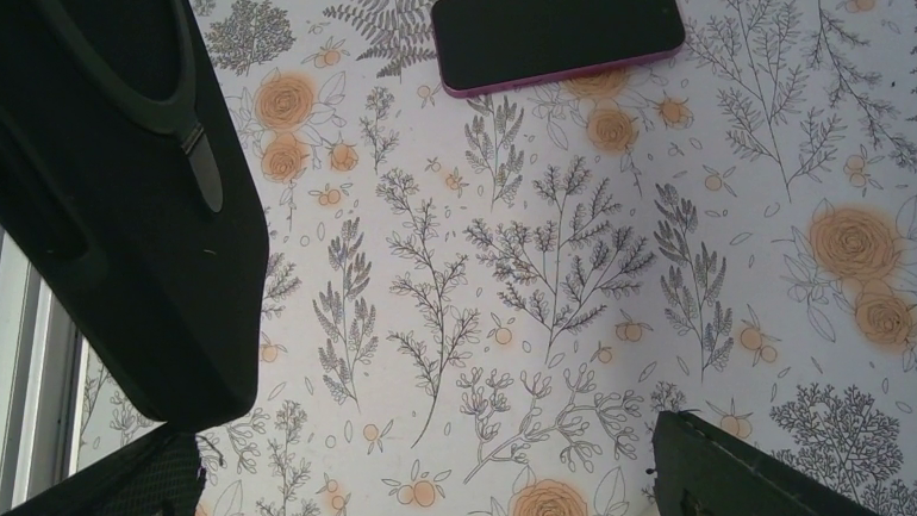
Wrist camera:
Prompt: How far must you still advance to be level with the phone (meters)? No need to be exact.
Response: 0.28 m.

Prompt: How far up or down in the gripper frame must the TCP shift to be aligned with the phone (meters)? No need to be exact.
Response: Up 0.07 m.

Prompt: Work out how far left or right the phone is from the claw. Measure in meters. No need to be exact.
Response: Right 0.08 m.

